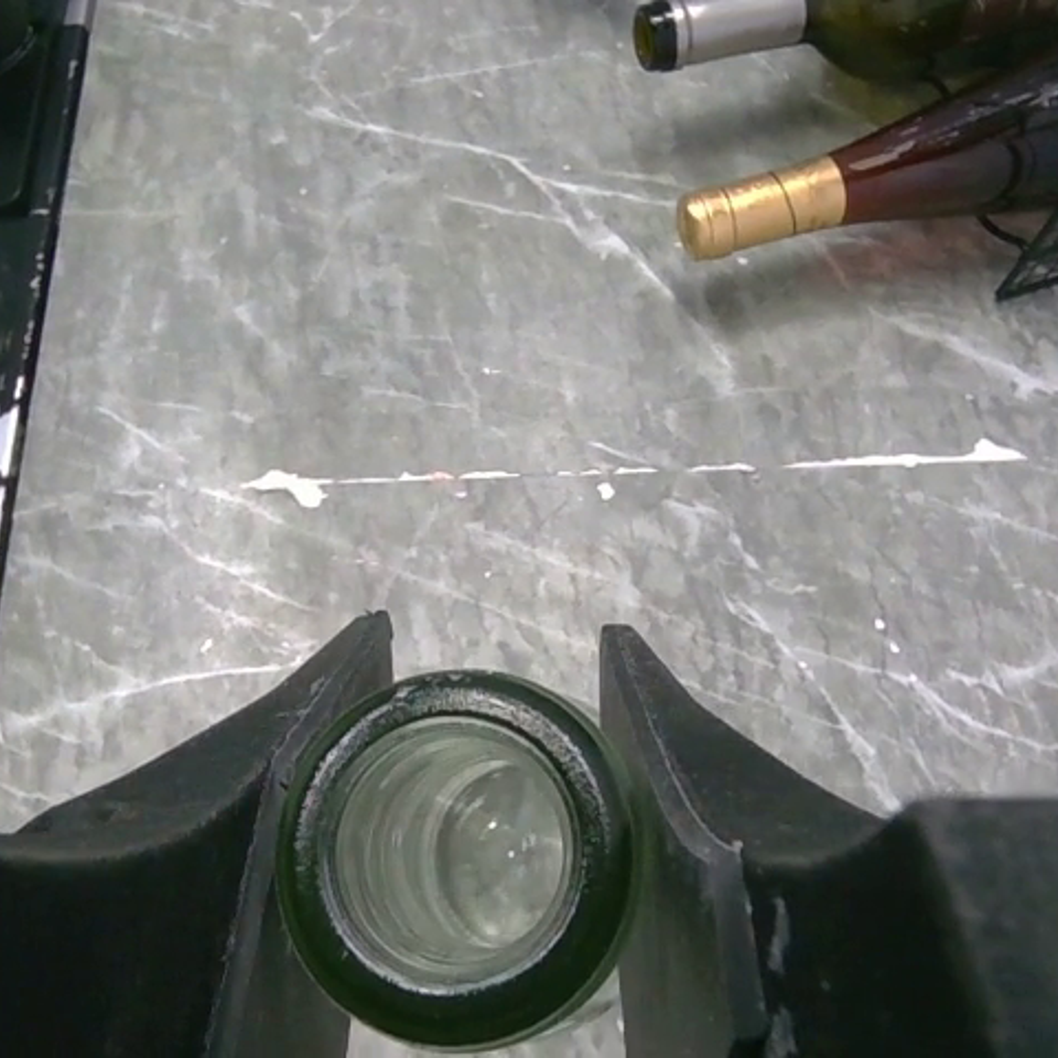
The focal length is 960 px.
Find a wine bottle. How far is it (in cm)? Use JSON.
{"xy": [990, 155], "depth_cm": 38.5}
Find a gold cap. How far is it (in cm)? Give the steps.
Pixel: (757, 210)
Edges: (679, 232), (843, 188)
Size in pixels = sqrt((843 - 679)^2 + (232 - 188)^2) = 170 px
Actual size ≈ 6.7 cm
Depth = focal length * actual size / size in pixels = 960 * 6.7 / 170 = 37.8 cm
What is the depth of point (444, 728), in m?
0.09
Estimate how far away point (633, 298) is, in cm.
43.1
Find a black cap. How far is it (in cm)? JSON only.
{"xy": [646, 42], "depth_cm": 40.6}
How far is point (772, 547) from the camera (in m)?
0.39
